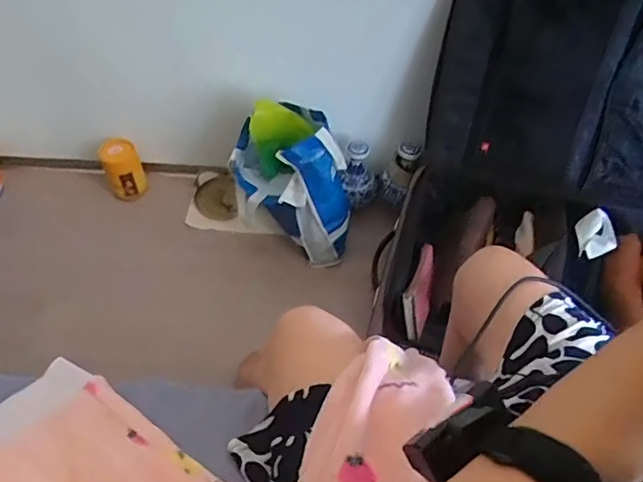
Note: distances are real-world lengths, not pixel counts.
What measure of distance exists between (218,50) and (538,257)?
873 millimetres

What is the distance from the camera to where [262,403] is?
0.592 meters

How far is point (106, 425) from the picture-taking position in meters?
0.524

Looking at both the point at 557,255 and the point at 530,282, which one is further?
the point at 557,255

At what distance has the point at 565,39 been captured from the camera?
1.007 metres

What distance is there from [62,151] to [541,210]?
1176mm

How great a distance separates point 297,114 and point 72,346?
0.631 metres

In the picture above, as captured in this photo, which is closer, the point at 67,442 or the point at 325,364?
the point at 67,442

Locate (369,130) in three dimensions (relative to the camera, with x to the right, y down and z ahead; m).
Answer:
(0.124, -0.286, 1.400)

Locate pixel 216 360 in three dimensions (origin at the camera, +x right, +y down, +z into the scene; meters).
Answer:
(-0.223, 0.255, 1.145)

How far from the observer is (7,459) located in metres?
0.472

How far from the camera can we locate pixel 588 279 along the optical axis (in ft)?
3.404

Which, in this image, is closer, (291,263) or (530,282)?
(530,282)

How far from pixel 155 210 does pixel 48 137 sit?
0.354m

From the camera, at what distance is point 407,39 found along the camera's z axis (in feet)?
3.192

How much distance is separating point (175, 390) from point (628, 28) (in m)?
1.050

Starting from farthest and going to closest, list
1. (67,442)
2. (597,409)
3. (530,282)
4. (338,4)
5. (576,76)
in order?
(576,76), (338,4), (530,282), (67,442), (597,409)

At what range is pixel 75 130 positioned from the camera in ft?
4.417

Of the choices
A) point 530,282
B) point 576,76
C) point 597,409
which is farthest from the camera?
point 576,76

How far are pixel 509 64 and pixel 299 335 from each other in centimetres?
76.4

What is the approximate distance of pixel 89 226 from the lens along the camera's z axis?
1126mm

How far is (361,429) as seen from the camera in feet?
1.490

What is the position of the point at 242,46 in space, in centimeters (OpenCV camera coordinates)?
(-18.5, -45.6, 126.1)
